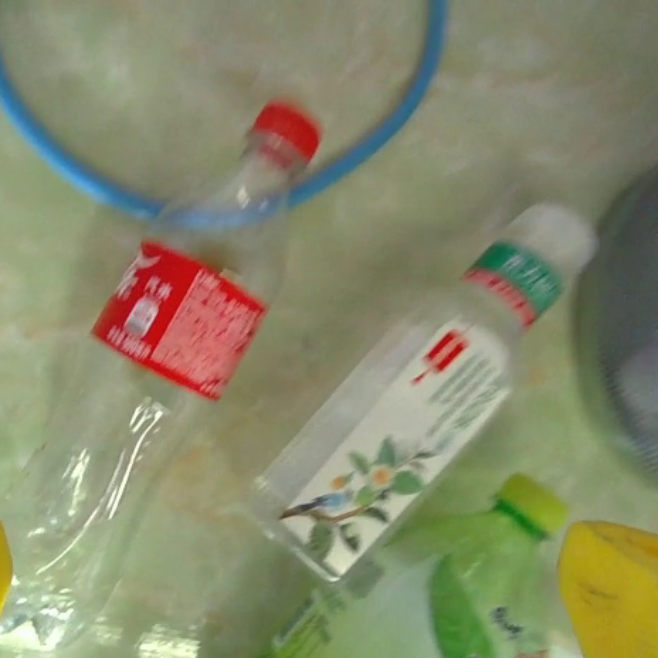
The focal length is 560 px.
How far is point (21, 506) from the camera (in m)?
0.249
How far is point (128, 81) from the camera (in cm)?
26.8
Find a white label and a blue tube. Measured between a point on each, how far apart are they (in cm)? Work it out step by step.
White label: at (451, 389), depth ~ 23.8 cm
Blue tube: at (73, 169), depth ~ 25.7 cm
Gap across the image ~ 19.7 cm
Depth gap = 25.7 - 23.8 = 1.9 cm
Total distance = sqrt(gap across the image**2 + depth gap**2) = sqrt(19.7**2 + 1.9**2) = 19.8 cm
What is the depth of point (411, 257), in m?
0.297
